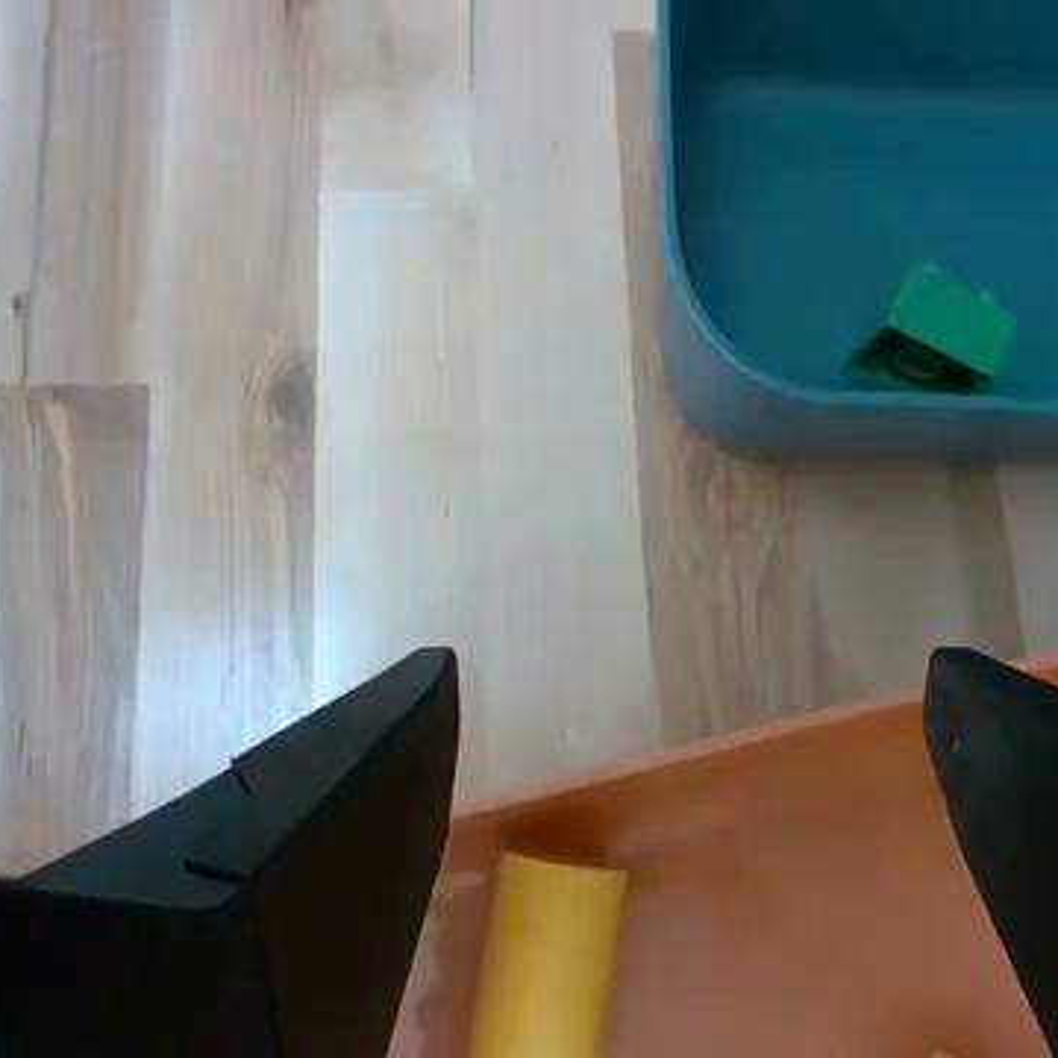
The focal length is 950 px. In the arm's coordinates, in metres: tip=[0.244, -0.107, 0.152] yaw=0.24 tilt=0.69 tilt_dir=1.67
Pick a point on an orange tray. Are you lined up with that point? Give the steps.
Orange tray: at (806, 936)
Spot straight below the gripper: (586, 785)
Gap right in the picture ≈ 0.059 m
Gap up in the picture ≈ -0.036 m
Picture right, in the arm's axes = (cos(yaw), sin(yaw)) = (cos(0.24), sin(0.24)) = (0.971, 0.238)
Picture up, in the arm's axes = (-sin(yaw), cos(yaw)) = (-0.238, 0.971)
Move = gap right × picture right + gap up × picture up = 0.059 × (0.971, 0.238) + (-0.036) × (-0.238, 0.971) = (0.066, -0.021) m
Goal = tip + move = (0.244, -0.107) + (0.066, -0.021) = (0.310, -0.128) m
Length of the move = √(0.066² + (-0.021)²) = 0.069 m
Lined up (within 0.02 m)? 0.069 ≥ 0.02, so no
